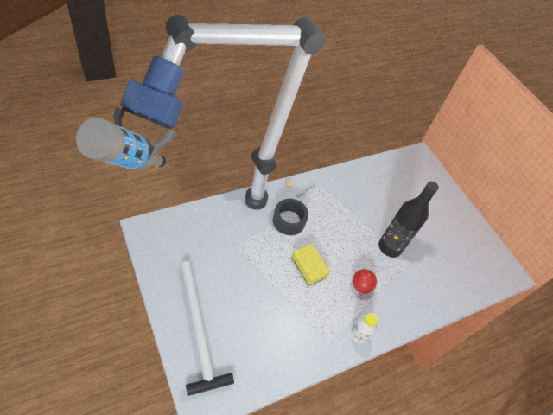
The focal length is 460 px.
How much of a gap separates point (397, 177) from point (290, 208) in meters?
0.42

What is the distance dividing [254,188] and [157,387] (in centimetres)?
105.0

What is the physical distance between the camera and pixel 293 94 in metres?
1.06

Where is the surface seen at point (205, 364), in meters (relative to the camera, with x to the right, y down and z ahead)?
(-0.169, 0.371, 1.078)

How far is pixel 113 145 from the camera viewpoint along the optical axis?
0.82 meters

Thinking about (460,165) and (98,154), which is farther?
(460,165)

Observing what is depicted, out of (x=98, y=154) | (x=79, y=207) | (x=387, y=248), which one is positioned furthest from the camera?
(x=79, y=207)

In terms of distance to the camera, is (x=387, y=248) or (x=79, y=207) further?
(x=79, y=207)

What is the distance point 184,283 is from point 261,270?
21.3 centimetres

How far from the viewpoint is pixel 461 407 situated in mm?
2015

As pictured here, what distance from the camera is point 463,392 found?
205.4 cm

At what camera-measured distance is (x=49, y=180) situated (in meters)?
2.37

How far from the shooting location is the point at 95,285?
208.2 centimetres

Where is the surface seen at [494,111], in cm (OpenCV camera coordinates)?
(65.3, -28.6, 136.4)

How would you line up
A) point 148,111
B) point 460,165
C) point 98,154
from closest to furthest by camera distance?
point 98,154 < point 148,111 < point 460,165

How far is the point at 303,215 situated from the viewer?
1.36 metres

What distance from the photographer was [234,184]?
2538 millimetres

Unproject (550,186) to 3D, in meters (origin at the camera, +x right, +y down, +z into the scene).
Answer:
(0.757, -0.058, 1.258)

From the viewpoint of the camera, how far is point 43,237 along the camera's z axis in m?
2.18

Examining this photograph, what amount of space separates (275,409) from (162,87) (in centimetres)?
146.0

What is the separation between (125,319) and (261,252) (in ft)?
3.33

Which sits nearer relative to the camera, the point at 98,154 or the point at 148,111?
the point at 98,154

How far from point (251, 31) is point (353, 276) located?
691 millimetres
